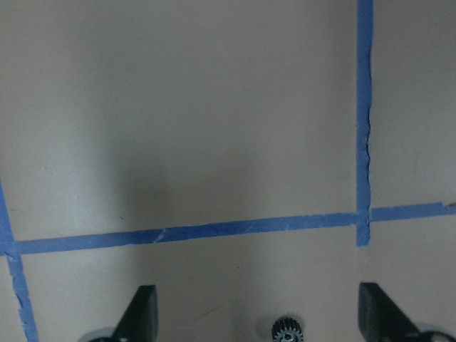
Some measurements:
The small black toothed gear seen at (287, 330) lies ahead of the gripper tips, along the gripper axis, by 2.7 inches.
Measured sideways from the fingers, the position of the small black toothed gear seen at (287, 330) is 1.1 inches to the right.
In the gripper frame, the vertical correction needed to align with the small black toothed gear seen at (287, 330) is 2.5 inches down.
